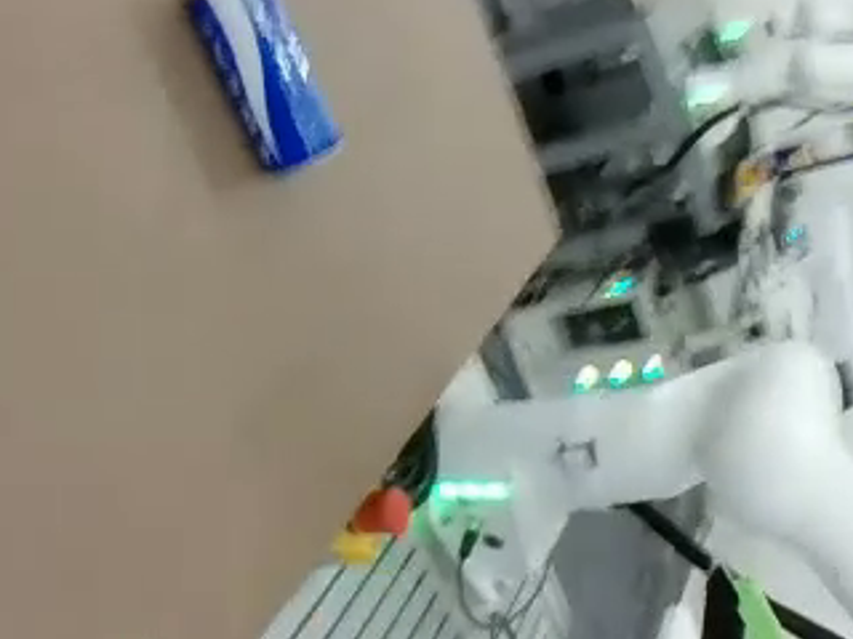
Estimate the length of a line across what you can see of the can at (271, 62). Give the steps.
Physical size ≈ 5.4 cm
Edges: (222, 86), (302, 48)
Apparent size = √((302 - 222)² + (86 - 48)²) = 89 px
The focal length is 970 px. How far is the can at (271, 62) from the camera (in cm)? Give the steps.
Distance = focal length × physical size / apparent size = 970 × 5.4 / 89 = 58.9 cm
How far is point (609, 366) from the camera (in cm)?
287.0
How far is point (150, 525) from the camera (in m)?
0.486
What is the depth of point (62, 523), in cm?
43.8
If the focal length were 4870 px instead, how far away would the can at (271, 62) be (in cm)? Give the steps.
Distance = focal length × physical size / apparent size = 4870 × 5.4 / 89 = 295.5 cm
